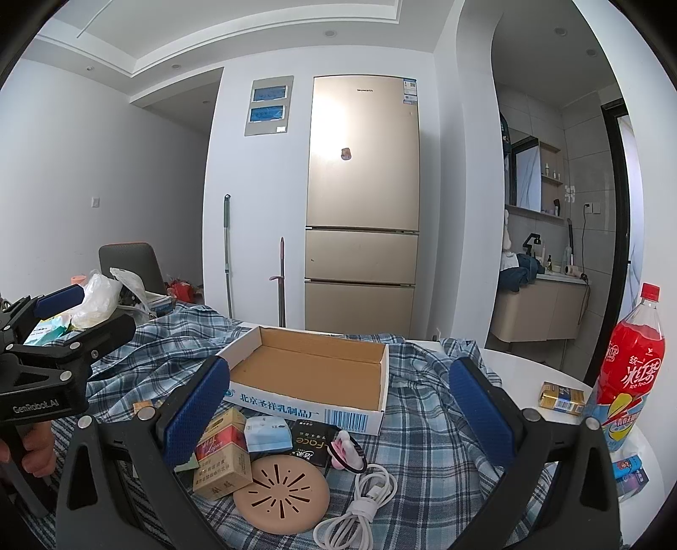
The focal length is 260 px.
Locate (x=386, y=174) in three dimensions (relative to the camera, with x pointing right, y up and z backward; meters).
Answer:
(0.223, 0.494, -1.103)

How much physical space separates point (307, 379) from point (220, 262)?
1676mm

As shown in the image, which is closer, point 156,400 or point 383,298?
point 156,400

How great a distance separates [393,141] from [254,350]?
42.56 inches

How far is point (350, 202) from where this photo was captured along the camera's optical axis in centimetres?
114.8

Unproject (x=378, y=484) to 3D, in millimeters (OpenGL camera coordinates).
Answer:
(39, -193, -192)

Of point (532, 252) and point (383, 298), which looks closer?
point (383, 298)

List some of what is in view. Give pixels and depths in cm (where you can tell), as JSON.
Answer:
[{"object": "round white worktop", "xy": [525, 368], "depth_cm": 39.7}, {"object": "tan slotted round disc", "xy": [281, 495], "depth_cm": 15.9}, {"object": "tall red iced-tea bottle", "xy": [626, 372]}, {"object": "red-and-gold cigarette pack", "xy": [222, 456], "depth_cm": 17.1}, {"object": "small pale-blue tissue packet", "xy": [266, 433], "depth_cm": 19.6}, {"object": "rumpled blue-and-white plaid cloth", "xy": [427, 427], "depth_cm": 26.6}]

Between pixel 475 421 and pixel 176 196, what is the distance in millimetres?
3754

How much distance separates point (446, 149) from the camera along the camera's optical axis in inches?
54.87

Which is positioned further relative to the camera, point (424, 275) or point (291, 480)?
point (424, 275)

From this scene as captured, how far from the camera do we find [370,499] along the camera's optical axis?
159 millimetres

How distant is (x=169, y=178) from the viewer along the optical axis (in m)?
2.66

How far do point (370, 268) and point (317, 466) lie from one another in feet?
3.40

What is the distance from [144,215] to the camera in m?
2.35

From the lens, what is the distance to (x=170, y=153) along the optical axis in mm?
2562

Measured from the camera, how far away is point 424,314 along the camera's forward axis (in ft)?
5.73

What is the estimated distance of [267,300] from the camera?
182.4 centimetres
